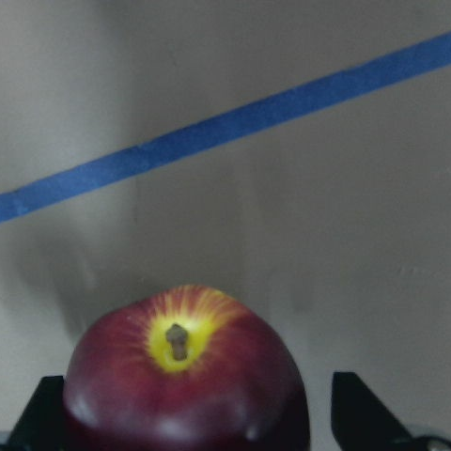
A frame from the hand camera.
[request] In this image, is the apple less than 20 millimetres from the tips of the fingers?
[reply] No.
